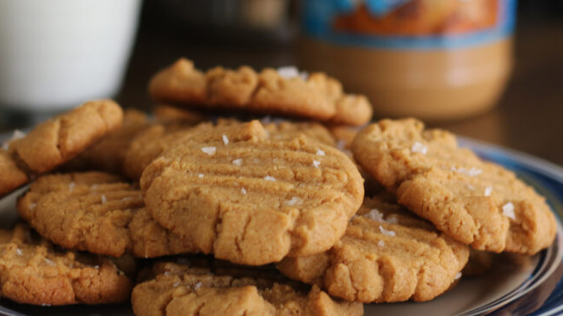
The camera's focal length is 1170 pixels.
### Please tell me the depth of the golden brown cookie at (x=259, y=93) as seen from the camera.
13.0 inches

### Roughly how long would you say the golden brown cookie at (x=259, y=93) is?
2.5 inches

